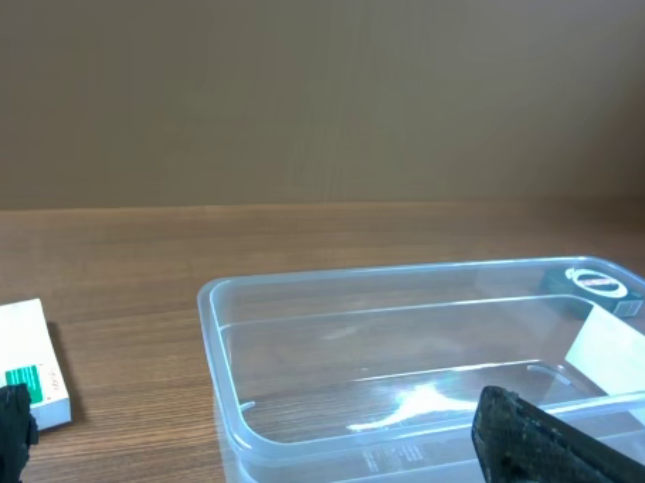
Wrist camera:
**Question:** How far the fingers are from the small white box @ (14,349) in cm?
**Answer:** 28.3 centimeters

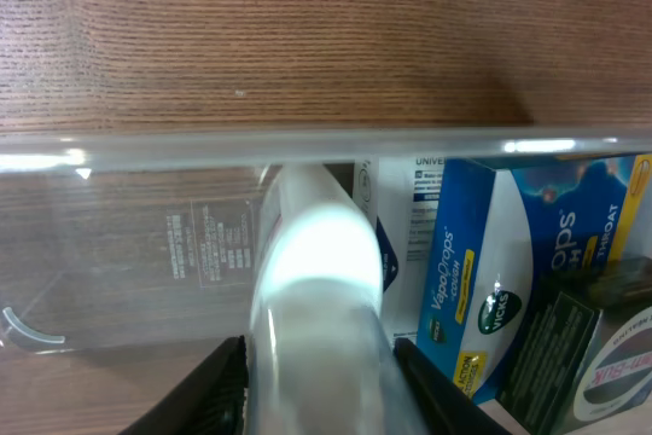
**Question:** How far the fingers are from the dark green box @ (609,318) in cm?
**Answer:** 10.0 centimeters

